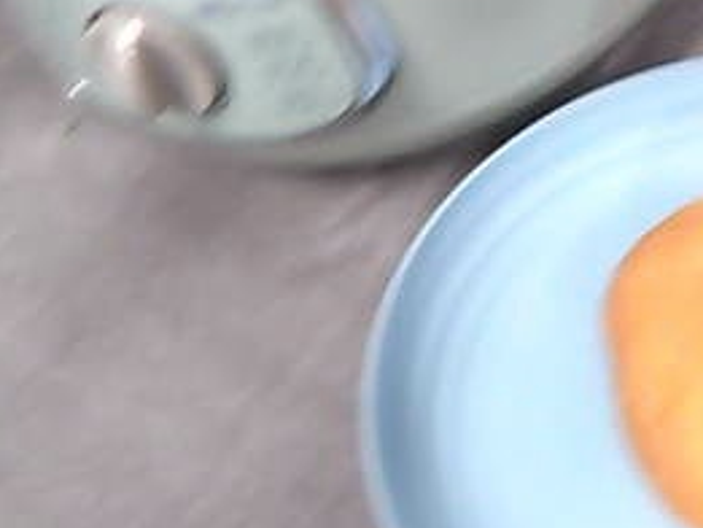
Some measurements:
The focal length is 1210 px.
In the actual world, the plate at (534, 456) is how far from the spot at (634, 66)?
136 millimetres
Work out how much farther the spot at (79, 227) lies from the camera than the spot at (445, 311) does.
79 millimetres
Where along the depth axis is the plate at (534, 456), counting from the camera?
332 millimetres
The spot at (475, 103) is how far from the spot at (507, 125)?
41 millimetres
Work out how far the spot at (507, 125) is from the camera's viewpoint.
395 millimetres
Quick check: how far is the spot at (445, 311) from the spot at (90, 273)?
137 millimetres
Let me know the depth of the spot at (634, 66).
392 millimetres
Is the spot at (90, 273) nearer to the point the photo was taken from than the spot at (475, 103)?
Nope
